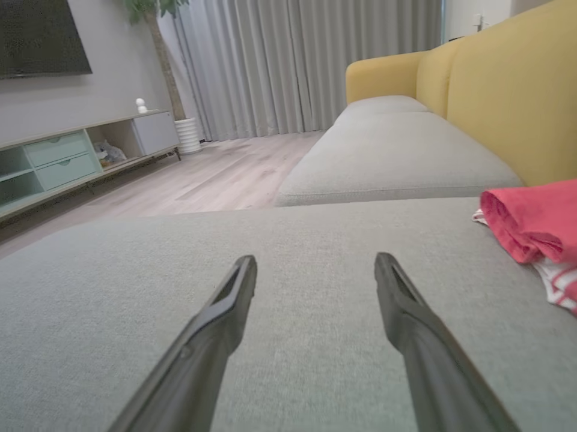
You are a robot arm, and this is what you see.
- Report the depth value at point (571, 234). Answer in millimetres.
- 219 mm
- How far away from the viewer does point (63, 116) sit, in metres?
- 2.438 m
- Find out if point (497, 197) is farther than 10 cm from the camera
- Yes
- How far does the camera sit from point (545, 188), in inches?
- 10.9 in
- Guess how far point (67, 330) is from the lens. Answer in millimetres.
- 286 mm
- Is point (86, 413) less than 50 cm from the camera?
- Yes
